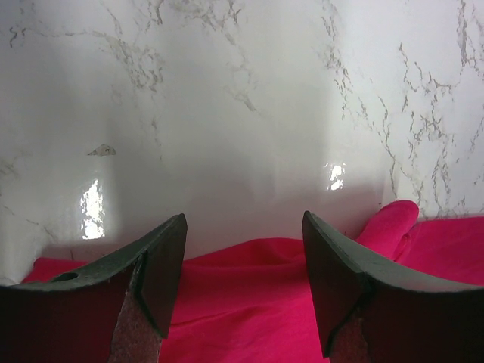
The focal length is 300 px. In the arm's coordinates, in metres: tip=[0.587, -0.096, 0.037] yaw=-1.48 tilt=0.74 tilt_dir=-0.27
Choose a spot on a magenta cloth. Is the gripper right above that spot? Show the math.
Magenta cloth: pixel (239, 329)
Where the gripper would land: (233, 209)
Error right in the picture ≈ 0.003 m
Error up in the picture ≈ -0.078 m
Picture right, in the arm's axes = (cos(yaw), sin(yaw)) = (cos(-1.48), sin(-1.48)) = (0.091, -0.996)
Picture up, in the arm's axes = (-sin(yaw), cos(yaw)) = (0.996, 0.091)
Move = error right × picture right + error up × picture up = 0.003 × (0.091, -0.996) + (-0.078) × (0.996, 0.091) = (-0.077, -0.010) m
Target = tip + move = (0.587, -0.096) + (-0.077, -0.010) = (0.510, -0.106) m
Distance to move = √((-0.077)² + (-0.010)²) = 0.078 m
Lined up (within 0.02 m)? 0.078 ≥ 0.02, so no
